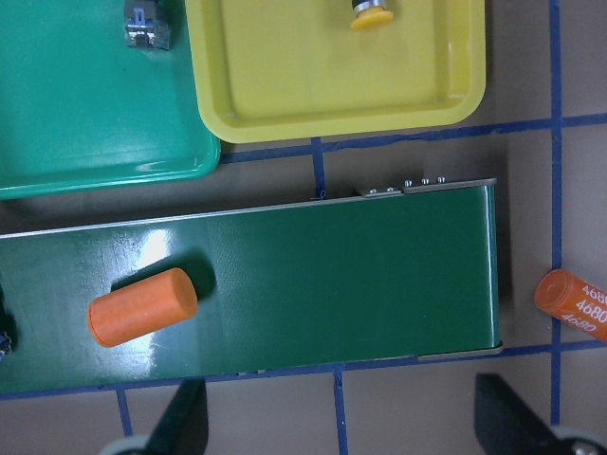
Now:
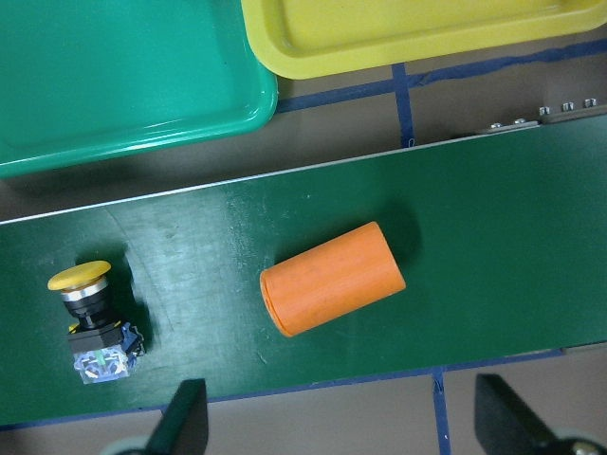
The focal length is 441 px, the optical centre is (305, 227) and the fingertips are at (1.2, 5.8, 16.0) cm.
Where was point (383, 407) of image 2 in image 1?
[294, 396]
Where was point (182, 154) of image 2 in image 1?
[143, 191]
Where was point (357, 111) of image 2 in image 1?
[283, 167]
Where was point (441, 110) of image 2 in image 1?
[346, 170]
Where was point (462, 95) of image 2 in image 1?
[363, 160]
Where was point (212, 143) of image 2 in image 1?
[167, 185]
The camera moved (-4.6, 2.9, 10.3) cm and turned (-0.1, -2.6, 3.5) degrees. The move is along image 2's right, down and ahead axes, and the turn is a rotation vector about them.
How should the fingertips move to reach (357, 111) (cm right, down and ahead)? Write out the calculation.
In image 1: (283, 167)
Lens distortion: small
Corrected for the turn = (283, 167) rotated by (0.1, 2.6, -3.5) degrees = (299, 167)
Parallax in x = 299 - 357 = -58 px
Pixels from centre = 299 - 305 = -6 px
Depth = (focal length * move right - pixels from centre * move ahead) / parallax = (441 * (-4.6) - (-6) * 10.3) / (-58) = (-2028.6 - (-61.8)) / (-58) = -1966.8 / (-58) = 33.9 cm
Right of the camera = (x - centre x) * depth / focal length = (357 - 305) * 33.9 / 441 = 4.0 cm
Down from the camera = (y - centre y) * depth / focal length = (111 - 227) * 33.9 / 441 = -8.9 cm
From the fingertips = (right, down, depth) - fingertips = (4.0, -8.9, 33.9) - (1.2, 5.8, 16.0) = (2.8, -14.7, 17.9) cm
If I closed now, would that point be between the fingertips? no
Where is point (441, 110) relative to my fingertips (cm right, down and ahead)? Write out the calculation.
In image 1: (346, 170)
Lens distortion: small
Corrected for the turn = (346, 170) rotated by (0.1, 2.6, -3.5) degrees = (363, 166)
Parallax in x = 363 - 441 = -78 px
Pixels from centre = 363 - 305 = 58 px
Depth = (focal length * move right - pixels from centre * move ahead) / parallax = (441 * (-4.6) - 58 * 10.3) / (-78) = (-2028.6 - 597.4) / (-78) = -2626 / (-78) = 33.7 cm
Right of the camera = (x - centre x) * depth / focal length = (441 - 305) * 33.7 / 441 = 10.4 cm
Down from the camera = (y - centre y) * depth / focal length = (110 - 227) * 33.7 / 441 = -8.9 cm
From the fingertips = (right, down, depth) - fingertips = (10.4, -8.9, 33.7) - (1.2, 5.8, 16.0) = (9.2, -14.7, 17.7) cm
If I closed now, would that point be between the fingertips? no
